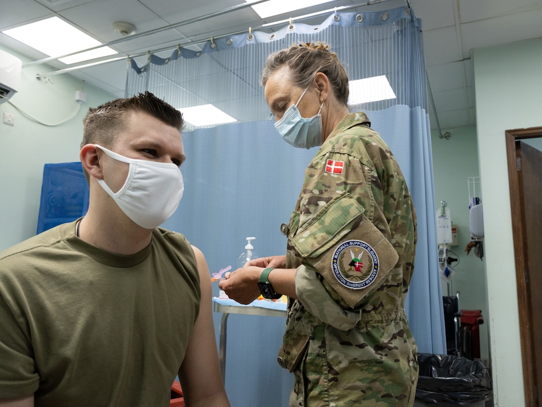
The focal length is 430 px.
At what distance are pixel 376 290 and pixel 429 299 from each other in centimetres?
130

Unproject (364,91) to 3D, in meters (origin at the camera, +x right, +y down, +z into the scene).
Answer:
(0.52, -0.62, 2.39)

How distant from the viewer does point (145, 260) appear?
927mm

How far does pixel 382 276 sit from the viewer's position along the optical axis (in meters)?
0.90

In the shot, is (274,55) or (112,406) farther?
(274,55)

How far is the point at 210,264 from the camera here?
107 inches

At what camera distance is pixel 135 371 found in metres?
0.84

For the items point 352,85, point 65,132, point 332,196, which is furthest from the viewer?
point 65,132

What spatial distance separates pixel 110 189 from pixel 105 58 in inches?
128

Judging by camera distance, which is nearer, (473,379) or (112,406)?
(112,406)

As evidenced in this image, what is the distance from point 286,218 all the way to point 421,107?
0.96 meters

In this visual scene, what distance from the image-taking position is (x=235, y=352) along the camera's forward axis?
2559 millimetres

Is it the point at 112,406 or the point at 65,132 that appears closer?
the point at 112,406

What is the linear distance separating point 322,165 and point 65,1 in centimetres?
276

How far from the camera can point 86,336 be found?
0.76 metres

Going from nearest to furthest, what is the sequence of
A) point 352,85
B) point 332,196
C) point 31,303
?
point 31,303 → point 332,196 → point 352,85

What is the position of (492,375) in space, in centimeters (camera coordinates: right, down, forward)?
(156, 121, 304)

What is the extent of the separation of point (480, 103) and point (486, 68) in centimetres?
28

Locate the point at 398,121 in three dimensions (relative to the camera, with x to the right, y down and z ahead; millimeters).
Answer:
(678, -435, 2290)

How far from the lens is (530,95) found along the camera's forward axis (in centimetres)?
318

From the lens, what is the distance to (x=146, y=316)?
87cm

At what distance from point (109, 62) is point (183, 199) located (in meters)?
1.45

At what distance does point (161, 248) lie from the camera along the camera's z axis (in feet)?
3.33
